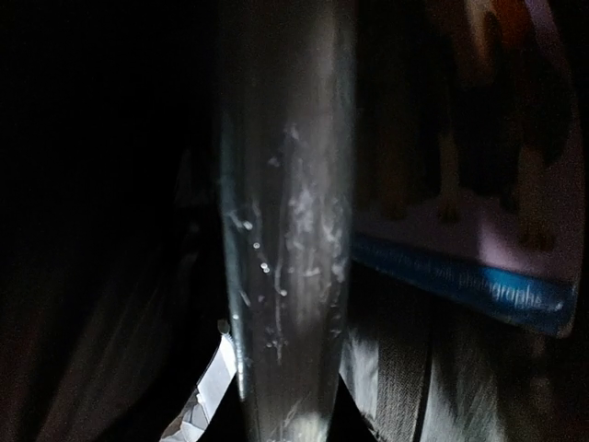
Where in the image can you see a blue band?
(497, 289)

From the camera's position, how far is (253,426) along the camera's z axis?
60 millimetres

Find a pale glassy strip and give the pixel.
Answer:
(285, 239)
